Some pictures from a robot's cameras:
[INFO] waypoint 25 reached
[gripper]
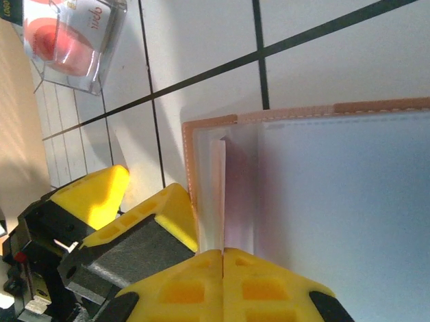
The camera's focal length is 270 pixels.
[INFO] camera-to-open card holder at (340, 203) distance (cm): 9
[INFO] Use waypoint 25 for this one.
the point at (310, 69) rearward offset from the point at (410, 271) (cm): 2
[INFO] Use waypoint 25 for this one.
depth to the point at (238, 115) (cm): 13
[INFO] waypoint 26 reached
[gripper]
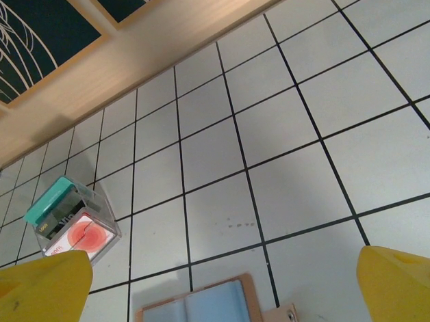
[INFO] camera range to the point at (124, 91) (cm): 63
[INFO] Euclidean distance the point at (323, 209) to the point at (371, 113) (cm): 13
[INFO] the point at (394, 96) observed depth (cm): 30
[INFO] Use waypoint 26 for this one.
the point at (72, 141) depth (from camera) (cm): 63
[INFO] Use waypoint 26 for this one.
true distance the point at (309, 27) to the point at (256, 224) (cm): 32
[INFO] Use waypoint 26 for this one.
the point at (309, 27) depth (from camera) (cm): 42
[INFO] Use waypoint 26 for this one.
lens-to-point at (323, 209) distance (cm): 29
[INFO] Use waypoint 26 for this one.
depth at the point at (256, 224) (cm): 32
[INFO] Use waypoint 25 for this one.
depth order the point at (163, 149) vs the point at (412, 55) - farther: point at (163, 149)
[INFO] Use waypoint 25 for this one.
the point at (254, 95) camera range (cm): 12
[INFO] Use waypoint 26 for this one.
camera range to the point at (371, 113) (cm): 31
